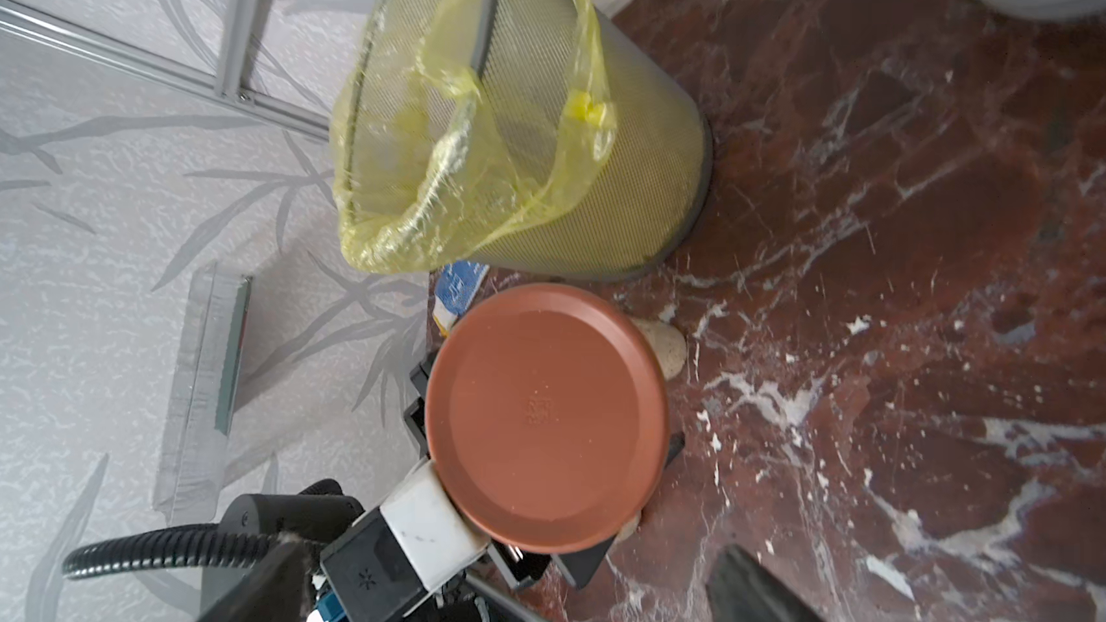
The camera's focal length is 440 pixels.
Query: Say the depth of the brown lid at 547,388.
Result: 14.2 cm
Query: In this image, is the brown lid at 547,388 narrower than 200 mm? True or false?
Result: True
